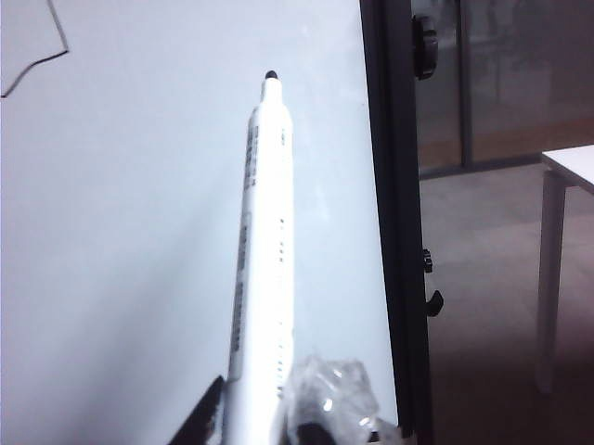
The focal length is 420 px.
Camera distance of the whiteboard at pixel [139, 231], in centimetres?
Approximately 40.6 cm
From where the camera stands, is the stroke at pixel [42, 61] or the marker pen at pixel [264, 241] closer?
The marker pen
camera to the white table at pixel [565, 167] distance pls
(in centimetres)
Approximately 97.0 cm
Point [555, 375] closer than 200 cm to the lens?
Yes
Of point [551, 47] and point [173, 358], which has the smaller depth?
Point [173, 358]
Give the depth of point [534, 222] relative to the camera. (in centimetres)
Approximately 232.7 cm
Find the difference in distance from the camera, point [497, 21] versus point [535, 323]. (in centimetres)
Approximately 101.9 cm
